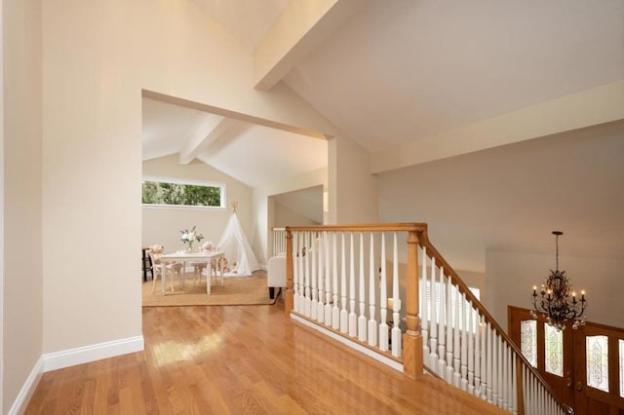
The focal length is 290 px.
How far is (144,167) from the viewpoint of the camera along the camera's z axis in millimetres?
6816

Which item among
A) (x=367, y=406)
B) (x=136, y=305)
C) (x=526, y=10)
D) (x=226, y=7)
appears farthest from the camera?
(x=226, y=7)

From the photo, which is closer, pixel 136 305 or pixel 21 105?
pixel 21 105

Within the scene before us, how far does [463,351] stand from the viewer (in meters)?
2.23

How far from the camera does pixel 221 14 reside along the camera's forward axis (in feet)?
9.64

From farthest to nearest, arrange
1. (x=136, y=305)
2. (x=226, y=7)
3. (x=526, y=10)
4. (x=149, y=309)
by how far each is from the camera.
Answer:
(x=149, y=309) > (x=226, y=7) > (x=136, y=305) > (x=526, y=10)

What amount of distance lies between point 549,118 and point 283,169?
4.53 meters

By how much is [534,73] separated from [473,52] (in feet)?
1.59

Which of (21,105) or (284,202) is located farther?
(284,202)

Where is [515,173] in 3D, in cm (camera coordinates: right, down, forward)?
(220, -36, 318)

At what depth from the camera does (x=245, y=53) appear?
3.18m

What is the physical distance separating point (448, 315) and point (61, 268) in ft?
9.38

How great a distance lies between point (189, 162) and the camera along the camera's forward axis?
7.09 metres

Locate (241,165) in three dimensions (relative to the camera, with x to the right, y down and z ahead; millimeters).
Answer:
(-1646, -988, 6844)

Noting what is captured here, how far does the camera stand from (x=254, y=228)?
8.20 meters

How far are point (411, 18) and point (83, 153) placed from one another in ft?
9.10

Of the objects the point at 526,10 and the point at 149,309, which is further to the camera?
the point at 149,309

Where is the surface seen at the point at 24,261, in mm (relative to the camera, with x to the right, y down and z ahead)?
(-1682, 317, 1722)

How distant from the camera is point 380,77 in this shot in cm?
296

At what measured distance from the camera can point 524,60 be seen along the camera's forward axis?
224 cm

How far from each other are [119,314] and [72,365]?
418mm

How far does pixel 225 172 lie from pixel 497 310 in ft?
22.2

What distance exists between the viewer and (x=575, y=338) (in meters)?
4.98
